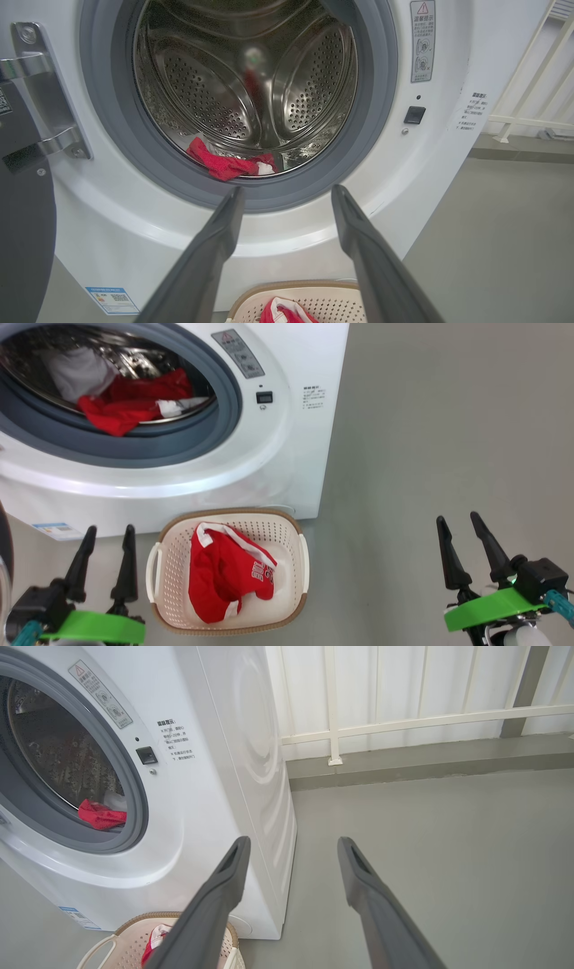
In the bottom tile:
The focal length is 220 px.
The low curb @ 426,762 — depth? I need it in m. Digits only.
1.030
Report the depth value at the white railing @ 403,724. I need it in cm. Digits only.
106.6
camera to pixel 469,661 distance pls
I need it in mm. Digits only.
909
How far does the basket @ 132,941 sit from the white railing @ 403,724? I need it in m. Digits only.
1.332
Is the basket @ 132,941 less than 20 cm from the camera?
nope
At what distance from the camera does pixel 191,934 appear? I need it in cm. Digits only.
6.2
